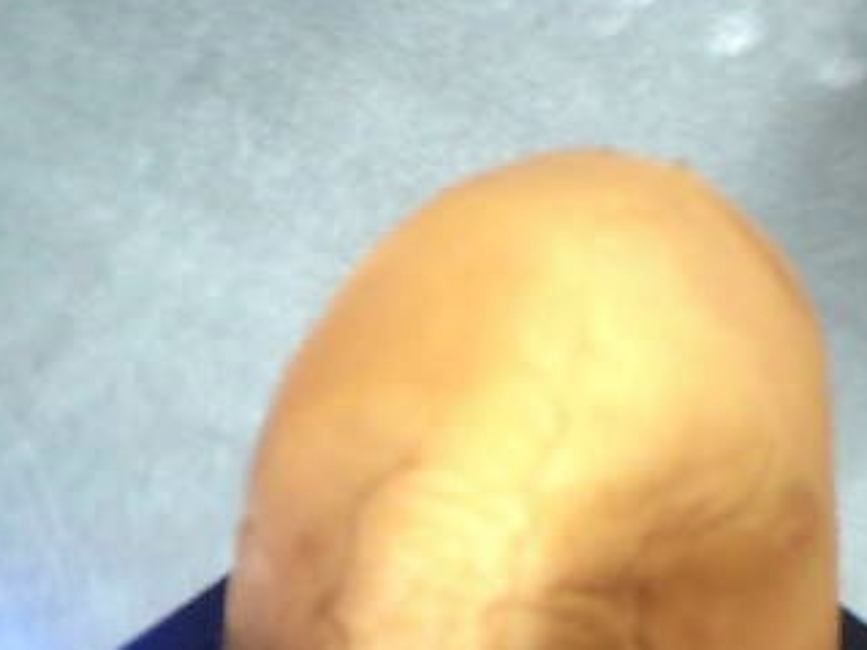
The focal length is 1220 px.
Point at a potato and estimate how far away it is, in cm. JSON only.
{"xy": [536, 580], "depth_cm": 8.7}
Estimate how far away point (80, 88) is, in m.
0.287
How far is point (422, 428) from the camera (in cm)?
9.0
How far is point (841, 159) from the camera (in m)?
0.280
